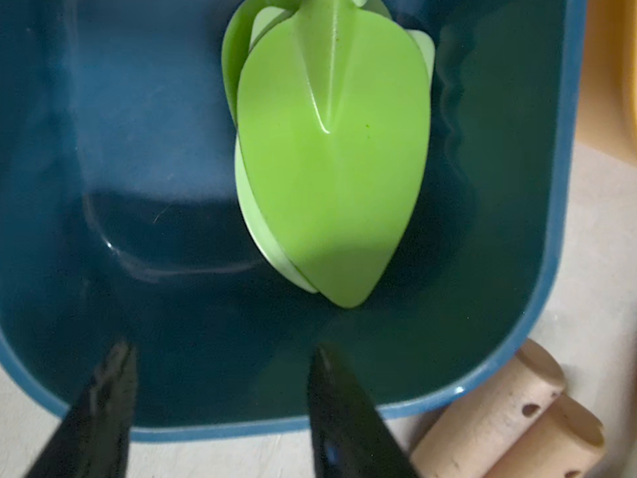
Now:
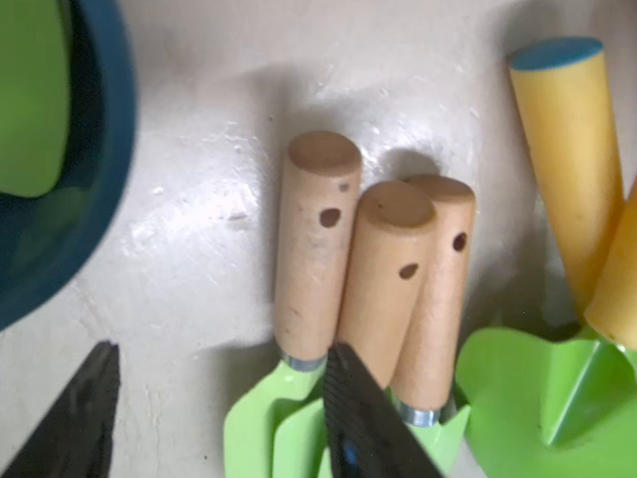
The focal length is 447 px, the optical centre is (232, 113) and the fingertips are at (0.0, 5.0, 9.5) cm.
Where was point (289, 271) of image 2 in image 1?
[469, 433]
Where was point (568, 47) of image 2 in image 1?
out of view
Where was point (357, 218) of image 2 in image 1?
[543, 418]
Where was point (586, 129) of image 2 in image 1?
out of view
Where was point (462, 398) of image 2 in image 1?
out of view
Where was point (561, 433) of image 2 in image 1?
out of view
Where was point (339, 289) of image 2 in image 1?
[496, 460]
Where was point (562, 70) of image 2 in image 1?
out of view
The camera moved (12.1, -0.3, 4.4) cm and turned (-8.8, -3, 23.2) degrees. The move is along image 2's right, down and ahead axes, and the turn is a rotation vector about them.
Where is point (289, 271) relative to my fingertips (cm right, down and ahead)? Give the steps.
Match in image 1: (469, 433)
Lens distortion: small
Corrected for the turn = (469, 433) rotated by (8.8, 3, -23.2) degrees = (571, 235)
Shift in x = 571 − 289 = 282 px
Pixels from centre = 571 − 232 = 339 px
Depth = (focal length × move right − pixels from centre × move ahead) / shift = (447 × 12.1 − 339 × 4.4) / 282 = (5408.7 − 1491.6) / 282 = 3917.1 / 282 = 13.9 cm
Right of the camera ≈ 1.8 cm
Down from the camera ≈ 4.6 cm
From the fingertips = (right, down, depth) − fingertips = (1.8, 4.6, 13.9) − (0.0, 5.0, 9.5) = (1.8, -0.4, 4.4) cm
Would closing now pinch that exact spot? no
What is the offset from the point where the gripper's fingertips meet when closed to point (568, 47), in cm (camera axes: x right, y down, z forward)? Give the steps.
Match in image 1: out of view, so can't triangulate
Estimated depth ≈ 14.5 cm
Right of the camera ≈ 11.0 cm
Down from the camera ≈ -2.0 cm
From the fingertips = (right, down, depth) − fingertips = (11.0, -2.0, 14.5) − (0.0, 5.0, 9.5) = (11.0, -7.0, 5.0) cm
Would closing now pinch that exact spot? no
